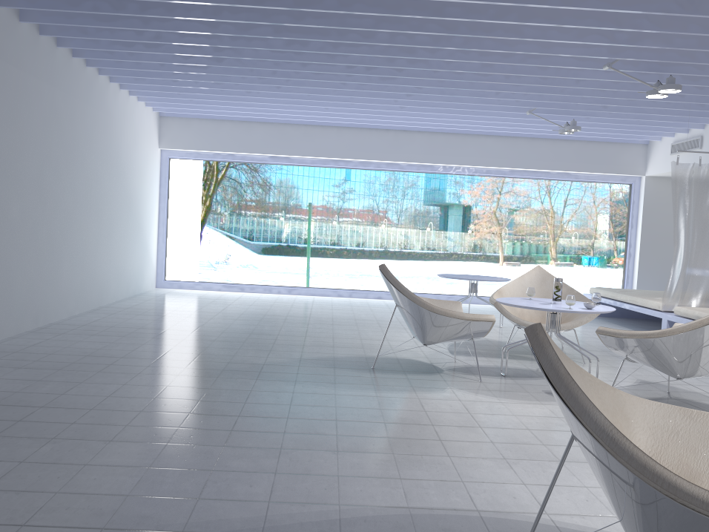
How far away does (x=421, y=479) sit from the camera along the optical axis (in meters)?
2.64

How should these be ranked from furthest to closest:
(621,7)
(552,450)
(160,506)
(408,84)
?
(408,84), (621,7), (552,450), (160,506)

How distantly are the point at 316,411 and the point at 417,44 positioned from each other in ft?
10.1

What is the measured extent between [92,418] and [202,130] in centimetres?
673

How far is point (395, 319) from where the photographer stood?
751 cm

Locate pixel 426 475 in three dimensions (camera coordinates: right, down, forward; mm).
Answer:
(292, 854, 2688)

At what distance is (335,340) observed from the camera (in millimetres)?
5823

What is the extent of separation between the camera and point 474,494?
2.52 metres

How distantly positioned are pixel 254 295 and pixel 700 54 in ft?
20.0

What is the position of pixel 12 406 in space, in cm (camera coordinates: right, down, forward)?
(-173, 71, 329)

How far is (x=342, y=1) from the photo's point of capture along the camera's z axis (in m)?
4.45

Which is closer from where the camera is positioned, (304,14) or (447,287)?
(304,14)

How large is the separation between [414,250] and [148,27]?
22.7 feet

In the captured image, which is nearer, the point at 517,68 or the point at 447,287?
the point at 517,68

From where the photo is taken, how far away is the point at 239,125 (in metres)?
9.32

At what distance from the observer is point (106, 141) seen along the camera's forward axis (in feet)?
23.4

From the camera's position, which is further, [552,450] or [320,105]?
[320,105]

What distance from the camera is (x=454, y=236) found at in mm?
11311

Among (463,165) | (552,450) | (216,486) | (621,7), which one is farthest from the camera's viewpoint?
(463,165)

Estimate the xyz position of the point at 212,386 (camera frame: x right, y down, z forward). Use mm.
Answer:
(-853, 726, 3934)

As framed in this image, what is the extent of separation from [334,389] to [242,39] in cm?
311

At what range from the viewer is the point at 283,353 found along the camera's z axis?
16.7 feet

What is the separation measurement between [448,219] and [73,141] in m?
6.66
